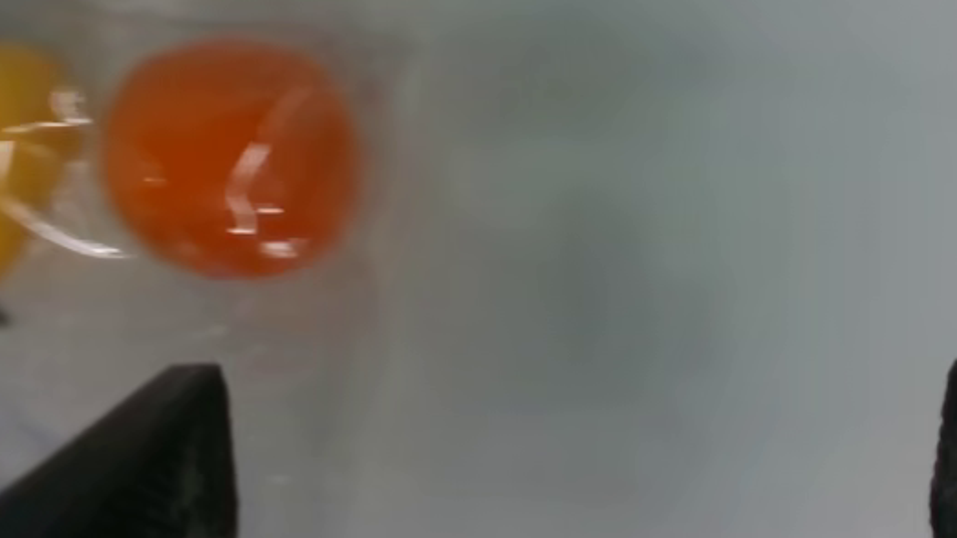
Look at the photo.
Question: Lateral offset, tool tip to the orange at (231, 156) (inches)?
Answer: Left: 3.8 in

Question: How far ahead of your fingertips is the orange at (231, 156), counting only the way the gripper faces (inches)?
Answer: 8.1 in

